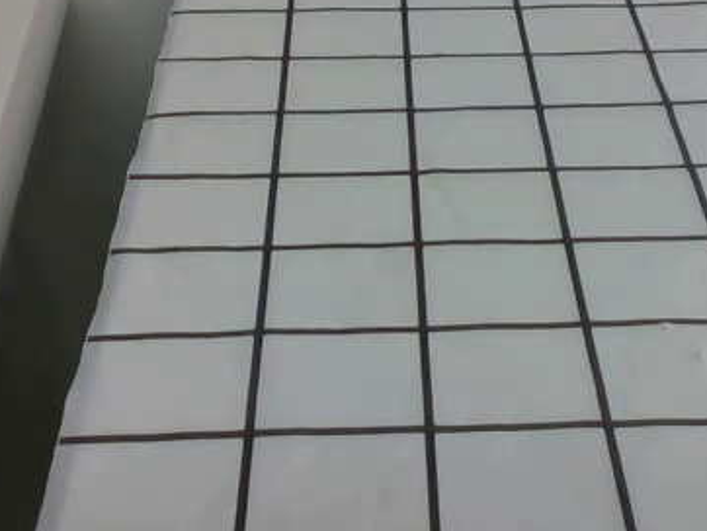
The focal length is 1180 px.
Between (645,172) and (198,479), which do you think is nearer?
(198,479)

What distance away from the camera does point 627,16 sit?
0.514m

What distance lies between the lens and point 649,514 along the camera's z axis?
1.023 feet

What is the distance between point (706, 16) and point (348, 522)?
1.017 feet

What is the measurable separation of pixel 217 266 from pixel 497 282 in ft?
0.303

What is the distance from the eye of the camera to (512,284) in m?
0.383

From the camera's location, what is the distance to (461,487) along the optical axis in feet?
1.052

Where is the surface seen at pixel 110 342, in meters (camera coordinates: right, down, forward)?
(-0.074, 0.024, 0.367)

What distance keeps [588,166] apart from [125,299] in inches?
6.81

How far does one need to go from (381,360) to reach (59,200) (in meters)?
0.380

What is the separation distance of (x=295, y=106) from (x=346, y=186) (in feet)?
0.185

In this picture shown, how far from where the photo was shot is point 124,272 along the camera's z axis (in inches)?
15.41

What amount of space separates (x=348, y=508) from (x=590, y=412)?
0.254ft

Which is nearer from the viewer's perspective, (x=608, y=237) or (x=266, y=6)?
(x=608, y=237)

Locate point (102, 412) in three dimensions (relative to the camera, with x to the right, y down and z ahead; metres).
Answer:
(-0.072, 0.042, 0.345)

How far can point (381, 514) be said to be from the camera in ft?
1.032

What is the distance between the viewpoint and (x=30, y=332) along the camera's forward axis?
66.6 cm

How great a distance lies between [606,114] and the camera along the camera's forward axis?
45.6 cm

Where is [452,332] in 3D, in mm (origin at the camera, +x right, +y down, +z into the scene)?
(31, 21, 366)

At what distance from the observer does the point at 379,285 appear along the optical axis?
38.4 cm

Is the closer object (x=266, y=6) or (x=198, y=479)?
(x=198, y=479)
